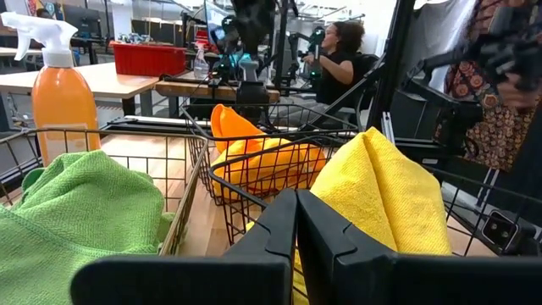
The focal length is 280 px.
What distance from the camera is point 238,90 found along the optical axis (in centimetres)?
72.0

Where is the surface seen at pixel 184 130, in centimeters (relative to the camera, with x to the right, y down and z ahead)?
(-25.0, -6.9, 77.0)

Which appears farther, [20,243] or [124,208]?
[124,208]

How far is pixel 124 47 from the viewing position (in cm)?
197.5

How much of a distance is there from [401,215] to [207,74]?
2.081 metres

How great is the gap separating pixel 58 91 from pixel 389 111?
742 mm

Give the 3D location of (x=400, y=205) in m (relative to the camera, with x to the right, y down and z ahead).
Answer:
(0.129, 0.051, 0.277)

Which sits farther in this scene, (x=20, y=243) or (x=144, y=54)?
(x=144, y=54)

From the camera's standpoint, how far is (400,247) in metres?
0.267

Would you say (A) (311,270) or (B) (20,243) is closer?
(A) (311,270)

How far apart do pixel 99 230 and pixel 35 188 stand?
75 millimetres

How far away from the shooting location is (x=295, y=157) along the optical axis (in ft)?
1.585

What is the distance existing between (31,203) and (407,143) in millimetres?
903

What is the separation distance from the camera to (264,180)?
47.2cm

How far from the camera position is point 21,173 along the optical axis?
0.443 m

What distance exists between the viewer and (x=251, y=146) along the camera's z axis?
0.473 m

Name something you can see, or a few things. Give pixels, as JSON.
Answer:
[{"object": "person", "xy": [336, 52]}]

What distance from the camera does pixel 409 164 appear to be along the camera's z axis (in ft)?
0.979
